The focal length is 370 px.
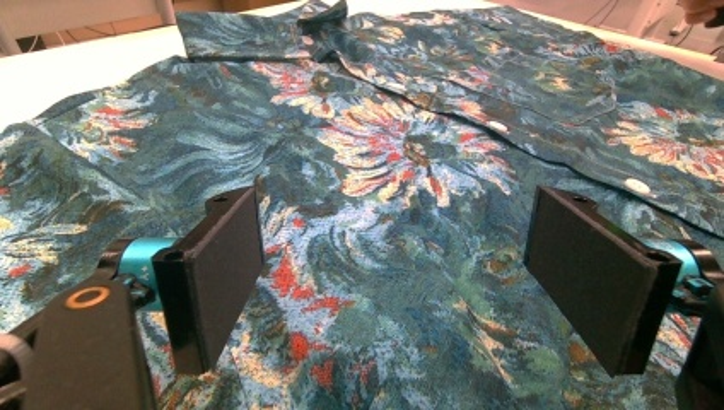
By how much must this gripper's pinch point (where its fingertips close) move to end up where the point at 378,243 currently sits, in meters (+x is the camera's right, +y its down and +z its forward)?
(-0.003, 0.009, 0.046)

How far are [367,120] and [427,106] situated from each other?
0.161 ft

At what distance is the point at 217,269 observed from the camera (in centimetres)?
7.9

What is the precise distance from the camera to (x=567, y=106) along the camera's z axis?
0.29 meters

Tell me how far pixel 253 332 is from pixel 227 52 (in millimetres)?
232

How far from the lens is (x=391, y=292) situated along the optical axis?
136 mm

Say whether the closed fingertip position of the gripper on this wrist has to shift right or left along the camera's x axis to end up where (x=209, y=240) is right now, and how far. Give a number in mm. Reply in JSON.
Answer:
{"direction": "left", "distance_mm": 41}

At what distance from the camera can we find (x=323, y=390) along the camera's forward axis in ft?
0.35

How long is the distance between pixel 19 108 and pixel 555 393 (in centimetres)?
32.3

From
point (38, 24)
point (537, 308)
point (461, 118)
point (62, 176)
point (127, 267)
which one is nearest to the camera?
point (127, 267)

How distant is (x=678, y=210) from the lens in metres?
0.20

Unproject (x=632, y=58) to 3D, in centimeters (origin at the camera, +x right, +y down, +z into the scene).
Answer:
(24.7, -13.4, 33.6)

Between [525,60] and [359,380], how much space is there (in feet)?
1.12

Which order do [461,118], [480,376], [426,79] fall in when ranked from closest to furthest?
1. [480,376]
2. [461,118]
3. [426,79]

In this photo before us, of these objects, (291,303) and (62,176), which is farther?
(62,176)

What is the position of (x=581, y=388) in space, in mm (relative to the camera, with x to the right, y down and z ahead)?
(72, 60, 120)

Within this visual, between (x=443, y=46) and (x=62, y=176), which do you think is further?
(x=443, y=46)

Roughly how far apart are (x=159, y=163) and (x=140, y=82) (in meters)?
0.09

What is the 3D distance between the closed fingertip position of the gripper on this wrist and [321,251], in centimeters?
4.7

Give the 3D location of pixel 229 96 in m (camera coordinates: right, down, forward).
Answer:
(-0.092, -0.076, 0.257)

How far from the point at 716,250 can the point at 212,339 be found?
228 mm

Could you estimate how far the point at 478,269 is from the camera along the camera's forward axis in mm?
158

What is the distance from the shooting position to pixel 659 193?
207 mm

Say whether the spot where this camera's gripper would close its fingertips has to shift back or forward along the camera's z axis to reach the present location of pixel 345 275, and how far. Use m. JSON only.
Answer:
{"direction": "forward", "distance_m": 0.028}

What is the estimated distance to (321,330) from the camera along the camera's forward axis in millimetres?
121

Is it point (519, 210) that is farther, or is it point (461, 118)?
point (461, 118)

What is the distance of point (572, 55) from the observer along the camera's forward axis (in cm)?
35.8
